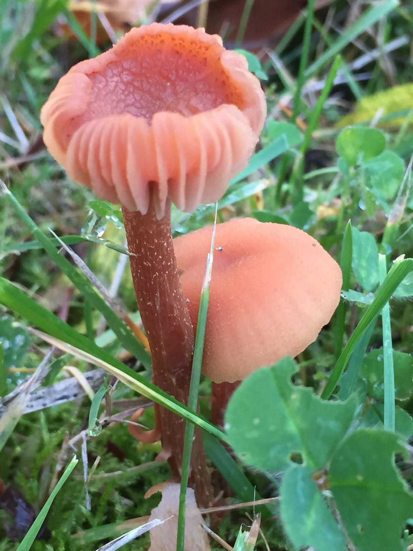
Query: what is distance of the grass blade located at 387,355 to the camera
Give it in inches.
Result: 4.6
